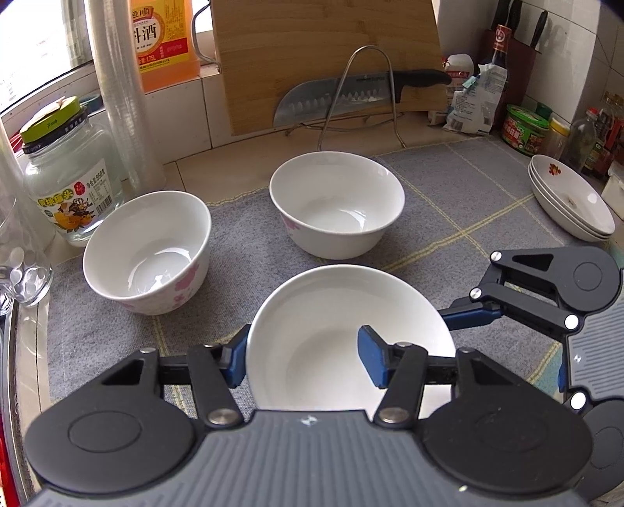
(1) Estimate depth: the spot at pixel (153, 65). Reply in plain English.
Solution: The z-distance from the camera to the spot at pixel (153, 65) is 0.252 m.
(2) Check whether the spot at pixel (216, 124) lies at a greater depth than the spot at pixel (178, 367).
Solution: Yes.
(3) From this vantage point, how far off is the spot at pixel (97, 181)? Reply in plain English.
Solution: The range from the camera to the spot at pixel (97, 181) is 0.223 m.
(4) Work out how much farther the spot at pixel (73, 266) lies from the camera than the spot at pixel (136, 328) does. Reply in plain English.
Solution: The front-to-back separation from the spot at pixel (136, 328) back to the spot at pixel (73, 266) is 0.035 m.
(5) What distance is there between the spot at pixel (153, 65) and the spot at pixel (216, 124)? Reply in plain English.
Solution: Straight-line distance, the spot at pixel (153, 65) to the spot at pixel (216, 124): 0.126 m.
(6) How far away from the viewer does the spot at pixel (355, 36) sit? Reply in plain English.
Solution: From the lens, the spot at pixel (355, 36) is about 0.285 m away.
